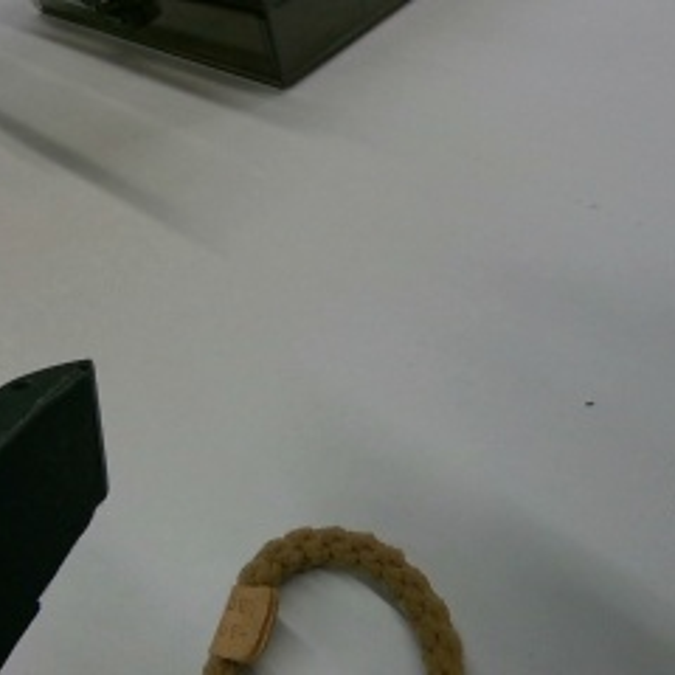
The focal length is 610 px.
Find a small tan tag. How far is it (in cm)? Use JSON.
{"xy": [248, 620], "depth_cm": 13.3}
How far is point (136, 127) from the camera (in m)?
0.282
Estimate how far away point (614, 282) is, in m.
0.180
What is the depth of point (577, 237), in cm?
19.3
